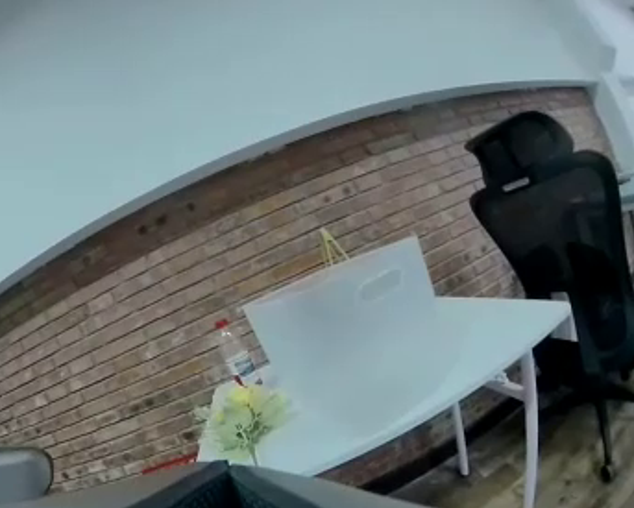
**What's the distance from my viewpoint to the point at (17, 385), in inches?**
23.4 in

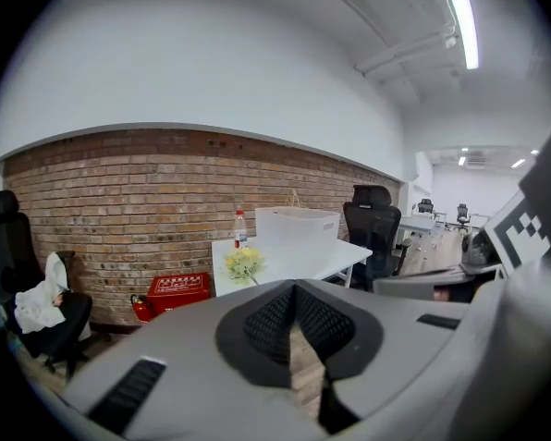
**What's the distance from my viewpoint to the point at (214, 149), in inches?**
30.3 in

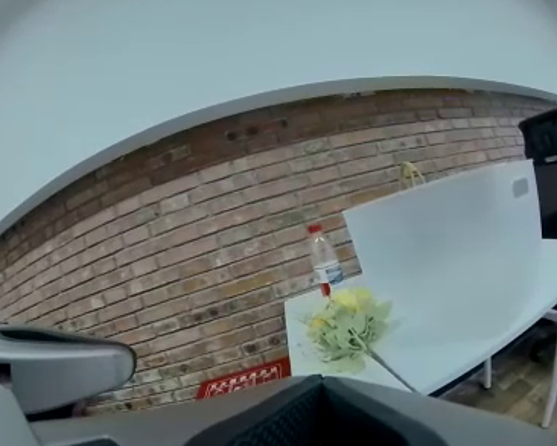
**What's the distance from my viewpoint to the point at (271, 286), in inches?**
30.8 in

